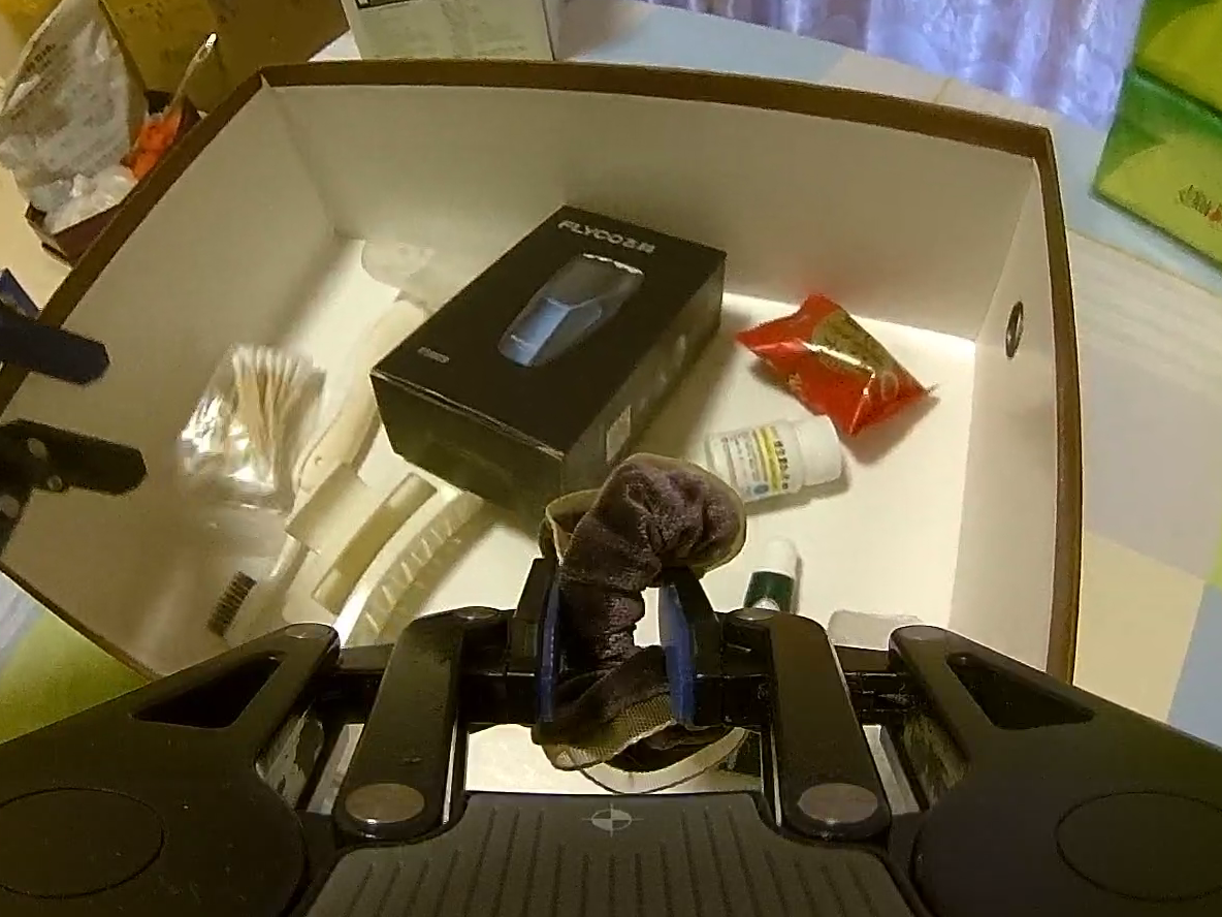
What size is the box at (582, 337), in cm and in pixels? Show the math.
Physical span ≈ 13.6 cm
Endpoints: (434, 473), (689, 241)
Span in pixels = √((689 − 434)² + (473 − 241)²) = 345 px
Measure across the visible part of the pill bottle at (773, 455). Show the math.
Physical span ≈ 2.6 cm
Endpoints: (767, 424), (782, 494)
Span in pixels = √((782 − 767)² + (494 − 424)²) = 72 px
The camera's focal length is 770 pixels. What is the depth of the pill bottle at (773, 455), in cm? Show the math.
Depth = focal length × physical span ÷ span in pixels = 770 × 2.6 ÷ 72 = 27.8 cm
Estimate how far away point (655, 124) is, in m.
0.28
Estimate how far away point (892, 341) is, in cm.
32.2
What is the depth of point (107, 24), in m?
0.87
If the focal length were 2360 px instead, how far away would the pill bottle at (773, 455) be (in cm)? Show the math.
Depth = focal length × physical span ÷ span in pixels = 2360 × 2.6 ÷ 72 = 85.2 cm
